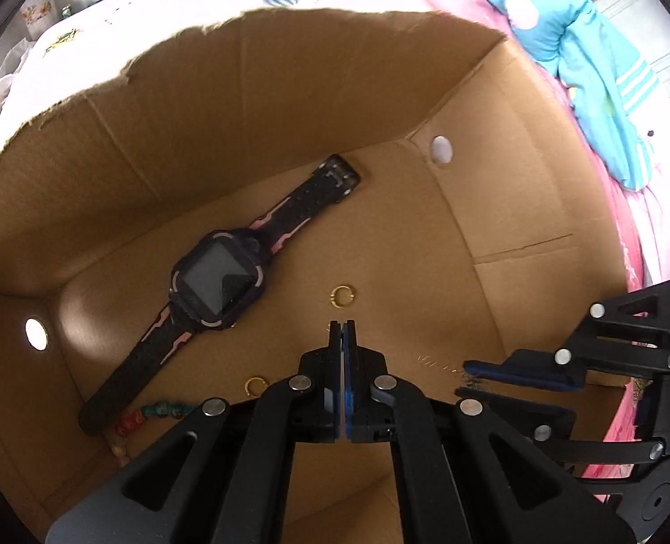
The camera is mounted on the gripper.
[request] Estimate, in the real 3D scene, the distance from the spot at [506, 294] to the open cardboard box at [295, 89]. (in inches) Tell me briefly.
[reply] My estimate is 7 in.
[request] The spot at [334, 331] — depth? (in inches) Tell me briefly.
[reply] 4 in, roughly.
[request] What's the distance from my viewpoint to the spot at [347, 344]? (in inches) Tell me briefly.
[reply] Estimated at 4 in.
